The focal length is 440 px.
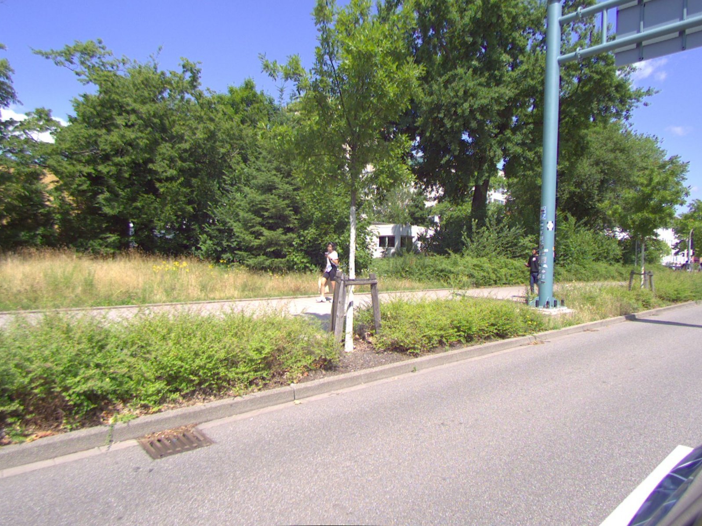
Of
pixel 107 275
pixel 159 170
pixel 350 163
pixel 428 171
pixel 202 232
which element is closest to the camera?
pixel 350 163

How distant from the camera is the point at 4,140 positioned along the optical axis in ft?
55.7

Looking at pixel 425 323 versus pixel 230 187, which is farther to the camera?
pixel 230 187

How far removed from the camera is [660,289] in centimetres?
1613

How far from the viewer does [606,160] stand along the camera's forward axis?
30582mm

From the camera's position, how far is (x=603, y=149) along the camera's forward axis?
3041 centimetres

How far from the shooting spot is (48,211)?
17569mm

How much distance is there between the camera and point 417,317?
299 inches

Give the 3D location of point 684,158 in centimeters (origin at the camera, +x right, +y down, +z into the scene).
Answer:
(2542, -776, 3441)

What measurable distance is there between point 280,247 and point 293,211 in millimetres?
1868

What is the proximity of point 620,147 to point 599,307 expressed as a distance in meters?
25.9

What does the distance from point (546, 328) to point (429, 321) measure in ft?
11.8

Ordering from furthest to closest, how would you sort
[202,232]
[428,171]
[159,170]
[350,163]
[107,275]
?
1. [428,171]
2. [202,232]
3. [159,170]
4. [107,275]
5. [350,163]

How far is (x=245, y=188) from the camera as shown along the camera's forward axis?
17796 mm

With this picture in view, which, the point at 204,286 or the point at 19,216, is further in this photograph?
the point at 19,216

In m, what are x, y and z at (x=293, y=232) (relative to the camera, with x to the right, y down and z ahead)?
(-2.41, -1.22, 18.08)

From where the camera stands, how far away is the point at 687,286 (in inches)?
651

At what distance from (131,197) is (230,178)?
4729mm

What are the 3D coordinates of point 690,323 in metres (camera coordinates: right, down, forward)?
(8.30, 1.43, 11.08)

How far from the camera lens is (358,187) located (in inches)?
253

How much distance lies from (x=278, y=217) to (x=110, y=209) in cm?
732

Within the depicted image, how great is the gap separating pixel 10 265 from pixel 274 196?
8.62 metres

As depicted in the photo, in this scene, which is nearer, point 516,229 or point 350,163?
point 350,163
